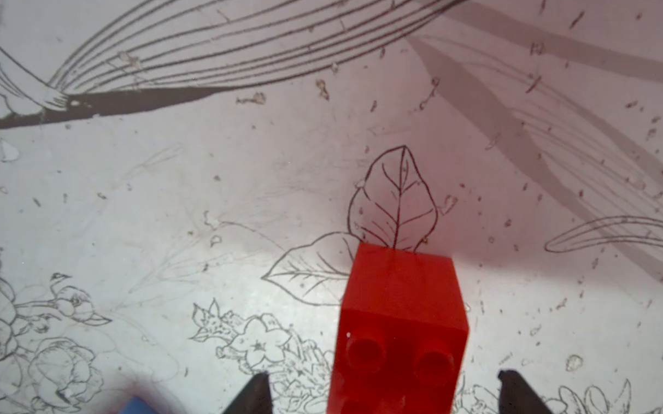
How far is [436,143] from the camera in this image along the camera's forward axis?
0.368 feet

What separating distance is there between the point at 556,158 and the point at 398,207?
5.2 centimetres

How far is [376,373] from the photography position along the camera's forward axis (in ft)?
0.300

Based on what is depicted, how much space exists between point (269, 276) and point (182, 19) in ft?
0.269

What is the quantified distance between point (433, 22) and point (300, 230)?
0.246 ft

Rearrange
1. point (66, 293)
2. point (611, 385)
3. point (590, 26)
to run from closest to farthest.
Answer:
point (590, 26) → point (611, 385) → point (66, 293)

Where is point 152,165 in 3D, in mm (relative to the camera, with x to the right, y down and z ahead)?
(-59, -13, 133)

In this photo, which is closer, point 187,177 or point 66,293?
point 187,177

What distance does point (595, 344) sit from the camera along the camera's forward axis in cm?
11.9

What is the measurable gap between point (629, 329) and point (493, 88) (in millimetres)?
91

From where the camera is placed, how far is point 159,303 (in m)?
0.147

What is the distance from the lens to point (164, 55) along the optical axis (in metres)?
0.122

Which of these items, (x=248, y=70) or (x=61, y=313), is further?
(x=61, y=313)

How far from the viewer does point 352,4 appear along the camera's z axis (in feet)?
0.350

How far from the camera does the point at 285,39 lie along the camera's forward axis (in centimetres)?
11.3

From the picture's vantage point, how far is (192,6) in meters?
0.116

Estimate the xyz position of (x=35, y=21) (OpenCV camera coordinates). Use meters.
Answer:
(-0.091, -0.055, 0.127)

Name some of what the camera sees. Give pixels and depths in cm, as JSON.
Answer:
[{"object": "short red brick", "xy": [399, 341], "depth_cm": 9.0}]
